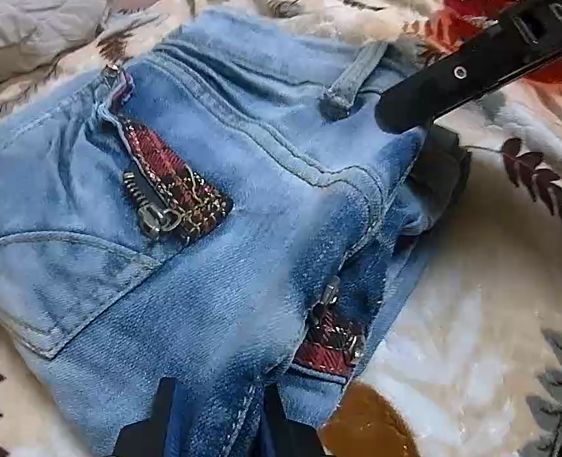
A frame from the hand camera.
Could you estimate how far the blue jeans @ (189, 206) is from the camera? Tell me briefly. About 135 mm.
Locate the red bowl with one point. This photo doesn't show any red bowl.
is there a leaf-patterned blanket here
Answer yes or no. Yes
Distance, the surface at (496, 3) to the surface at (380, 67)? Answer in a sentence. It comes to 400 mm.
